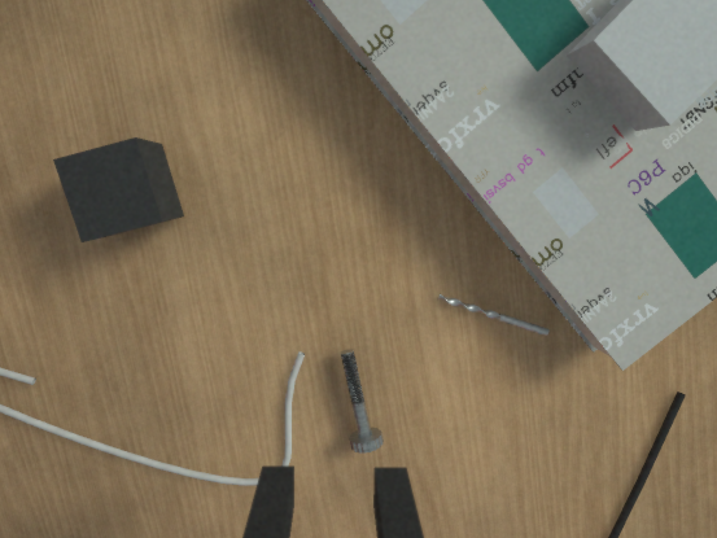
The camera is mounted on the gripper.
the point at [530, 198] z-depth ... 20.1 centimeters.
the block seen at [118, 188] z-depth ... 18.8 centimeters.
the bolt seen at [364, 431] z-depth ... 22.7 centimeters.
